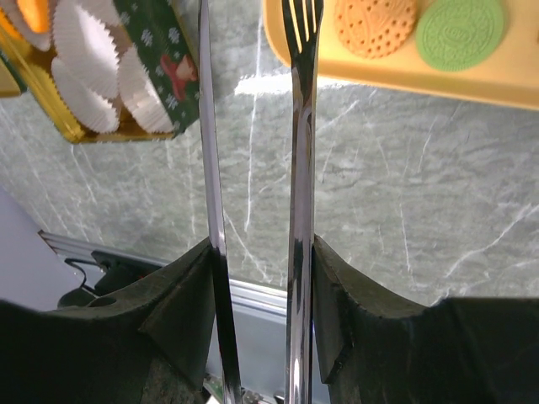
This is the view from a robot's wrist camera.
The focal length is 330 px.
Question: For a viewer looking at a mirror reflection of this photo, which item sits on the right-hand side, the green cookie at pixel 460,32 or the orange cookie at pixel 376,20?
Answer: the orange cookie

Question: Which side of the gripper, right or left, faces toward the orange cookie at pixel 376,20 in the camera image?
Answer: right

